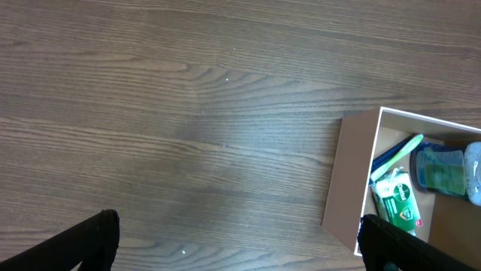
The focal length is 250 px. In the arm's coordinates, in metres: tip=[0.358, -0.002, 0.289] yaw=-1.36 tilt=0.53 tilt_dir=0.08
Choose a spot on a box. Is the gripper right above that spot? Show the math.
Box: pixel (374, 129)
Spot straight below the gripper: (226, 170)
Gap right in the picture ≈ 0.185 m
Gap up in the picture ≈ 0.061 m
Picture right, in the arm's axes = (cos(yaw), sin(yaw)) = (cos(-1.36), sin(-1.36)) = (0.209, -0.978)
Picture up, in the arm's axes = (-sin(yaw), cos(yaw)) = (0.978, 0.209)
Move = gap right × picture right + gap up × picture up = 0.185 × (0.209, -0.978) + 0.061 × (0.978, 0.209) = (0.098, -0.168) m
Target = tip + move = (0.358, -0.002) + (0.098, -0.168) = (0.456, -0.170) m
Length of the move = √(0.098² + (-0.168)²) = 0.194 m
Lined up (within 0.02 m)? 0.194 ≥ 0.02, so no
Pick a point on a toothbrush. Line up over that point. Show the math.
Toothbrush: pixel (415, 141)
Spot straight below the gripper: (226, 170)
Gap right in the picture ≈ 0.303 m
Gap up in the picture ≈ 0.050 m
Picture right, in the arm's axes = (cos(yaw), sin(yaw)) = (cos(-1.36), sin(-1.36)) = (0.209, -0.978)
Picture up, in the arm's axes = (-sin(yaw), cos(yaw)) = (0.978, 0.209)
Move = gap right × picture right + gap up × picture up = 0.303 × (0.209, -0.978) + 0.050 × (0.978, 0.209) = (0.112, -0.286) m
Target = tip + move = (0.358, -0.002) + (0.112, -0.286) = (0.470, -0.288) m
Length of the move = √(0.112² + (-0.286)²) = 0.307 m
Lined up already (within 0.02 m)? 0.307 ≥ 0.02, so no
